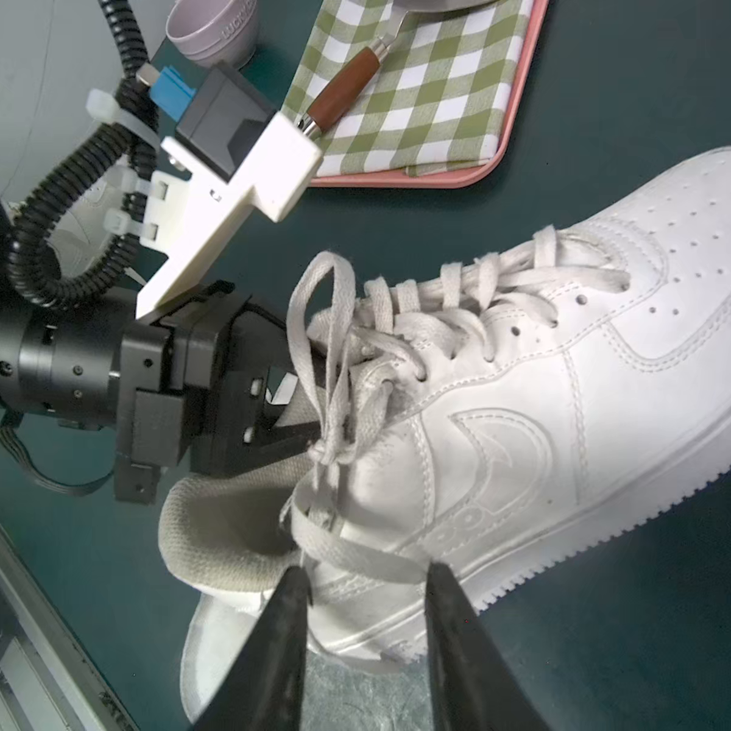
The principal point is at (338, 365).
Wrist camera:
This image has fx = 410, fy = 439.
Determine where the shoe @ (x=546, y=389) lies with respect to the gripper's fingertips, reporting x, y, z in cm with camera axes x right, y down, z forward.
(6.9, -4.1, 5.0)
